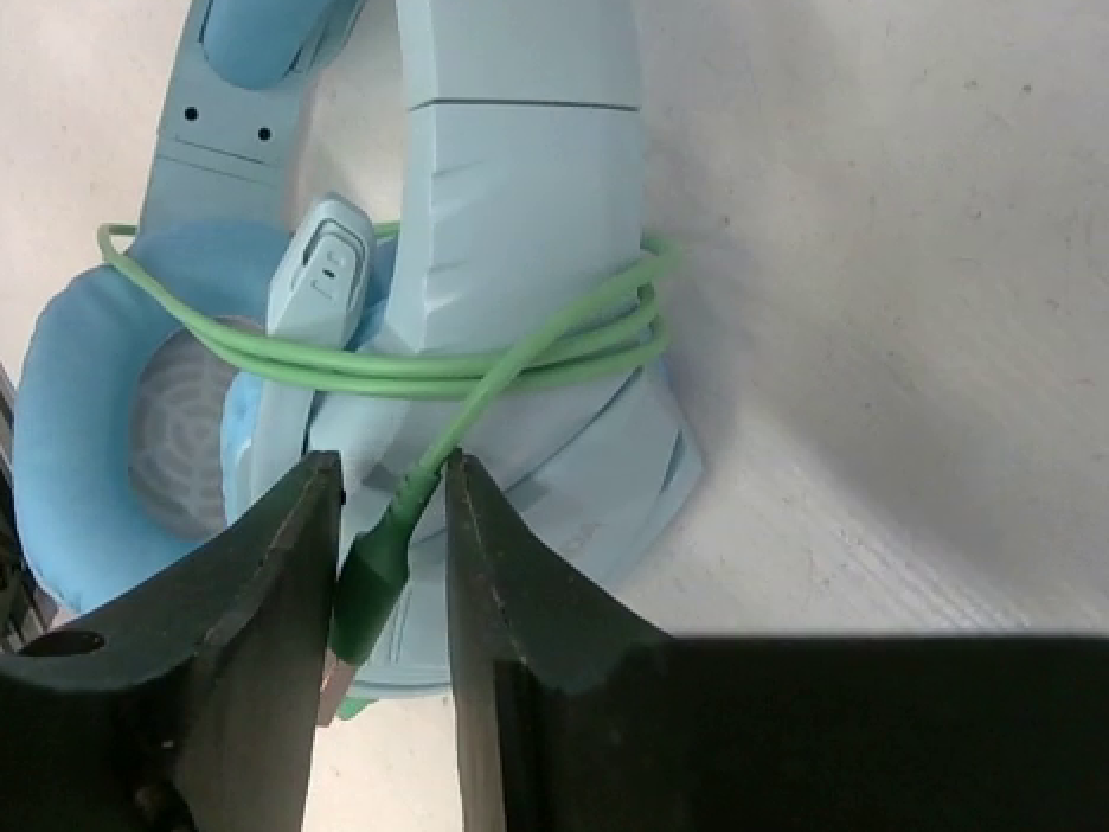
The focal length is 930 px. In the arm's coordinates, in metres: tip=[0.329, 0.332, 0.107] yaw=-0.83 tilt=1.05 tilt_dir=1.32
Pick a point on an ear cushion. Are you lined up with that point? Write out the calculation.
Ear cushion: pixel (91, 541)
Going straight down, the gripper lands at: (402, 468)
Error right in the picture ≈ -0.094 m
Error up in the picture ≈ -0.029 m
Picture right, in the arm's axes = (cos(yaw), sin(yaw)) = (cos(-0.83), sin(-0.83)) = (0.675, -0.738)
Picture up, in the arm's axes = (-sin(yaw), cos(yaw)) = (0.738, 0.675)
Move = error right * picture right + error up * picture up = -0.094 * (0.675, -0.738) + (-0.029) * (0.738, 0.675) = (-0.085, 0.050) m
Target = tip + move = (0.329, 0.332) + (-0.085, 0.050) = (0.244, 0.382) m
Distance to move = sqrt((-0.085)^2 + 0.050^2) = 0.099 m
Lined up (within 0.02 m)? 0.099 >= 0.02, so no
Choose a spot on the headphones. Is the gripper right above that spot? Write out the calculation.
Headphones: pixel (150, 442)
Going straight down, the gripper lands at: (402, 468)
Error right in the picture ≈ -0.102 m
Error up in the picture ≈ -0.009 m, after correcting for the viewing angle (in raw pixels, the point is above the landing spot)
Picture right, in the arm's axes = (cos(yaw), sin(yaw)) = (cos(-0.83), sin(-0.83)) = (0.675, -0.738)
Picture up, in the arm's axes = (-sin(yaw), cos(yaw)) = (0.738, 0.675)
Move = error right * picture right + error up * picture up = -0.102 * (0.675, -0.738) + (-0.009) * (0.738, 0.675) = (-0.075, 0.069) m
Target = tip + move = (0.329, 0.332) + (-0.075, 0.069) = (0.254, 0.401) m
Distance to move = sqrt((-0.075)^2 + 0.069^2) = 0.102 m
Lined up (within 0.02 m)? 0.102 >= 0.02, so no
